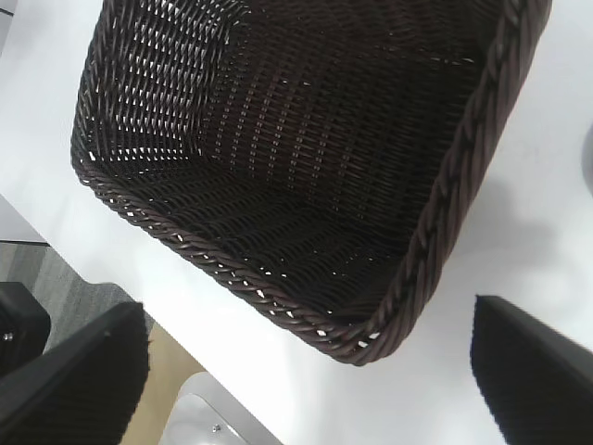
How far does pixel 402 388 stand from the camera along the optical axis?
0.290 m

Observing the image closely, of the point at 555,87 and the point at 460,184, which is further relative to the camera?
the point at 555,87

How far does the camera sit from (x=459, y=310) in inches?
11.06

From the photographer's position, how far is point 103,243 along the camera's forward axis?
43.1cm

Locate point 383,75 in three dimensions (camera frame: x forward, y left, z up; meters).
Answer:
(0.322, -0.056, 0.092)

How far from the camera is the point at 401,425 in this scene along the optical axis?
28.8cm

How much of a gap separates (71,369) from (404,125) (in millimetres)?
261

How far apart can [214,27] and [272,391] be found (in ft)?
0.918

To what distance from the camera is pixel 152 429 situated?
392 millimetres

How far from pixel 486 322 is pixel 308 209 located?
0.748ft

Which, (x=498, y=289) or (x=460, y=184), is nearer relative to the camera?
(x=460, y=184)

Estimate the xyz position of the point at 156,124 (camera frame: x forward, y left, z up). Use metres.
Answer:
(0.364, 0.109, 0.067)

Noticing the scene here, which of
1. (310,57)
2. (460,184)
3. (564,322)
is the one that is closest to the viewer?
(460,184)

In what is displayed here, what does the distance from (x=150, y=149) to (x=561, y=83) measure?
28.0cm

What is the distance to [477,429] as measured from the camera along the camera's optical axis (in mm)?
268

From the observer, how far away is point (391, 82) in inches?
12.51

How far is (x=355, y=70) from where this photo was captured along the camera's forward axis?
33.2 cm

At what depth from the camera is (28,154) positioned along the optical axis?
50.4 cm

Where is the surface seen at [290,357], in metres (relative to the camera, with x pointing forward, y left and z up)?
(0.328, 0.006, -0.100)

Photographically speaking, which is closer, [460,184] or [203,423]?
[460,184]

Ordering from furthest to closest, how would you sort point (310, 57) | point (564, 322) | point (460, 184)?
point (310, 57), point (564, 322), point (460, 184)

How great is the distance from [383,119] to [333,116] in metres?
0.037

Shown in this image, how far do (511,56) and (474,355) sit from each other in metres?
0.107
